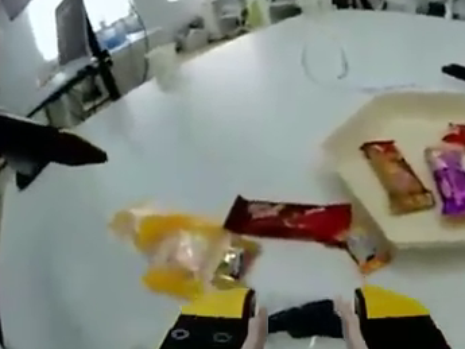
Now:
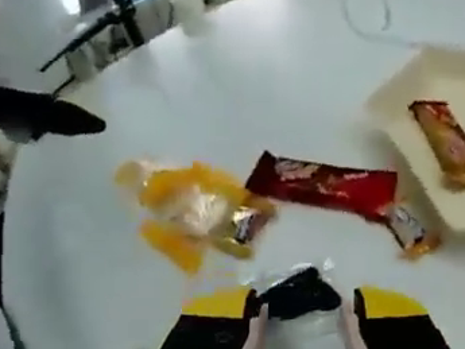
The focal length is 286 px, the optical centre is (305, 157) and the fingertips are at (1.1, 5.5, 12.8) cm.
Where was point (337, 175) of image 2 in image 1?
[300, 212]
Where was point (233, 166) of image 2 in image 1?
[212, 211]
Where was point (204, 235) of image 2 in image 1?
[194, 272]
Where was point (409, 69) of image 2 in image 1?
[359, 115]
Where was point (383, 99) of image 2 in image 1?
[336, 143]
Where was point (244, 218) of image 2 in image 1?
[236, 257]
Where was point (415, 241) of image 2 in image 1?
[368, 259]
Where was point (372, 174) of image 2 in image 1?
[329, 208]
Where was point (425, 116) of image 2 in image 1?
[374, 154]
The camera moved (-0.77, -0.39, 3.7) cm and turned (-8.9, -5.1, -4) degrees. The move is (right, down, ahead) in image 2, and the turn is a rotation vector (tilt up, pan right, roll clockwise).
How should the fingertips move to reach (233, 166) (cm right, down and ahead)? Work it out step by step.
Same point in image 1: (212, 211)
Lens distortion: small
With the camera's turn undone = (212, 211) rotated by (8.9, 5.1, 4) degrees = (239, 160)
Shift in x = 239 − 233 = 6 px, too small to triangulate
Estimated depth ≈ 21.9 cm
Right of the camera = (x − centre x) × depth / focal length = (233 − 305) × 21.9 / 286 = -5.5 cm
Down from the camera = (y − centre y) × depth / focal length = (166 − 157) × 21.9 / 286 = 0.7 cm
Offset = (right, down, depth) − fingertips = (-5.5, 0.7, 21.9) − (1.1, 5.5, 12.8) = (-6.6, -4.8, 9.1) cm
Would the fingertips close on that exact spot? no
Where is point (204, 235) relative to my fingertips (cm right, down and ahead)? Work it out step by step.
Same point in image 1: (194, 272)
Lens distortion: too large to triangulate
Estimated depth ≈ 17.0 cm
Right of the camera ≈ -6.5 cm
Down from the camera ≈ 5.0 cm
Offset = (right, down, depth) − fingertips = (-6.5, 5.0, 17.0) − (1.1, 5.5, 12.8) = (-7.6, -0.5, 4.2) cm
Would the fingertips close on that exact spot? no
